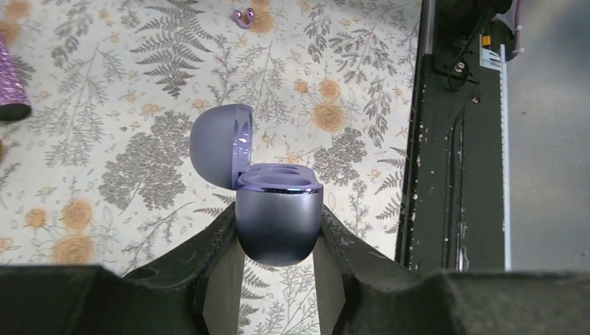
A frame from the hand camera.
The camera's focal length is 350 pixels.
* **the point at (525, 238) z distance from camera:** 0.437 meters
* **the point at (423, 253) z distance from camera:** 0.408 meters
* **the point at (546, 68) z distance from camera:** 0.546 meters
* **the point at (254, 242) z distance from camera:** 0.104 meters
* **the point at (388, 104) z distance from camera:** 0.471 meters
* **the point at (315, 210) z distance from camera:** 0.104 meters
